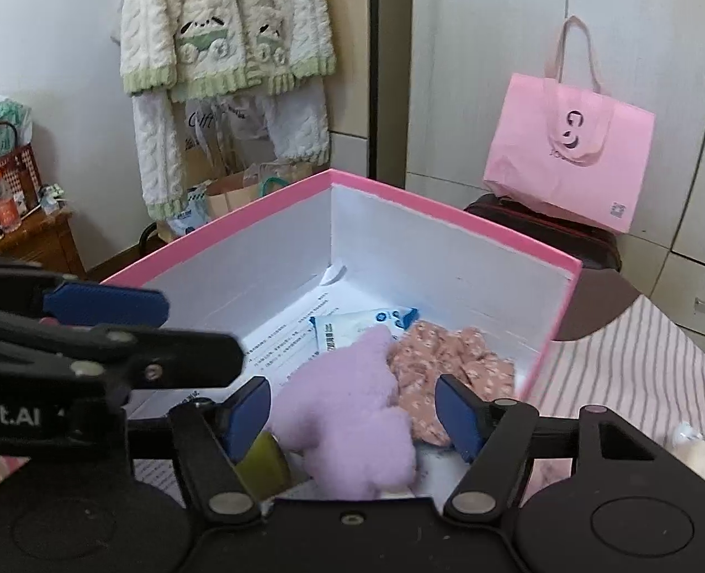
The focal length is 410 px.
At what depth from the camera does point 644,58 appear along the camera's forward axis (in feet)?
1.911

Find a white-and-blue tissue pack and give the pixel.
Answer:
(362, 324)

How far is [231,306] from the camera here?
0.285 metres

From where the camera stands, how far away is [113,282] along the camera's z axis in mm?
200

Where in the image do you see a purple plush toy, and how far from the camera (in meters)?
(351, 421), 0.200 meters

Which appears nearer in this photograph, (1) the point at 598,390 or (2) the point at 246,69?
(1) the point at 598,390

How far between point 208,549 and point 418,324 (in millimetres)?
230

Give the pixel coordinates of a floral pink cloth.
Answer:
(456,366)

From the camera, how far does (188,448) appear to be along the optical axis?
7.0cm

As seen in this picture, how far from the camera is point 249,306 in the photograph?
11.85 inches

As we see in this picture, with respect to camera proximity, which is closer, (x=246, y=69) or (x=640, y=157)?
(x=640, y=157)

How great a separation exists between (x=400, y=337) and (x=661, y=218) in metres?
0.826

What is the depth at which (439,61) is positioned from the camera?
829mm

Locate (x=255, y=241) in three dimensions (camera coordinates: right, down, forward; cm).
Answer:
(-6.8, -3.1, 28.2)

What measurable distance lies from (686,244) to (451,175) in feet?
2.013

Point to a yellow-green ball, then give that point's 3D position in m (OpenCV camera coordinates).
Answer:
(266,457), at (-0.045, 0.089, 0.200)

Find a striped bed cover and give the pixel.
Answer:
(639,377)

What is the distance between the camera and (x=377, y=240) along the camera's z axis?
0.322 metres

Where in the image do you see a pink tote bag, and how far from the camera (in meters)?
[572, 156], 0.682 meters

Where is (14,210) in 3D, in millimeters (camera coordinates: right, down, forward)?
(-905, -208, 812)

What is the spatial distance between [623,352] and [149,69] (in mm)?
935

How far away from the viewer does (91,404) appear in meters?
0.069
